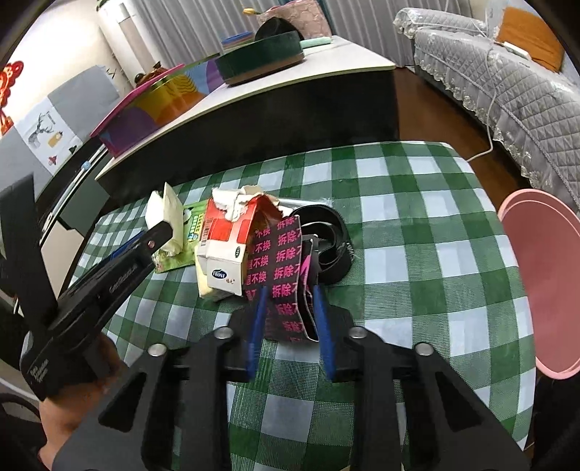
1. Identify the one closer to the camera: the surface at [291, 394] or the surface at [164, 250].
The surface at [291, 394].
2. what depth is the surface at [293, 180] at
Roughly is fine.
243 millimeters, roughly.
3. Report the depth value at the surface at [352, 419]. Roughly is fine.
Close to 98 millimeters.
